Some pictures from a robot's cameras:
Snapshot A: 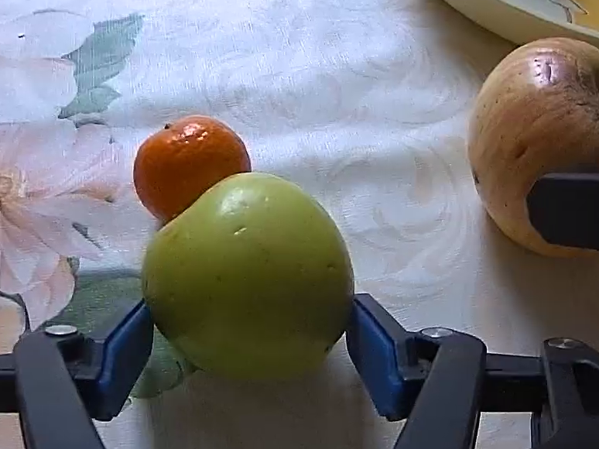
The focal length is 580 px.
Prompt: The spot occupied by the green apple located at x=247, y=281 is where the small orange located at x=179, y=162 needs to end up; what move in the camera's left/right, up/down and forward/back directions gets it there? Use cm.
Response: 2.0 to the right, 2.6 down, 4.5 back

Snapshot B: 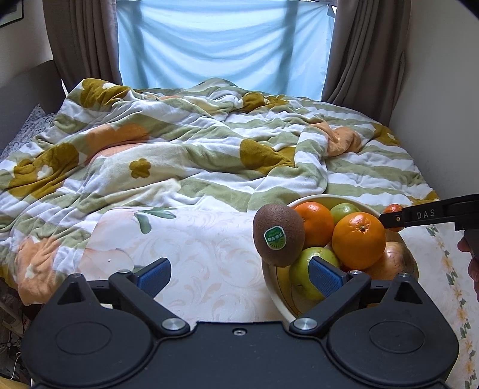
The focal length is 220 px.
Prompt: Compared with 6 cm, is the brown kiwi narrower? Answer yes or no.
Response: Yes.

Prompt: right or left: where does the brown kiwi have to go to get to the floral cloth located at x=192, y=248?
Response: left

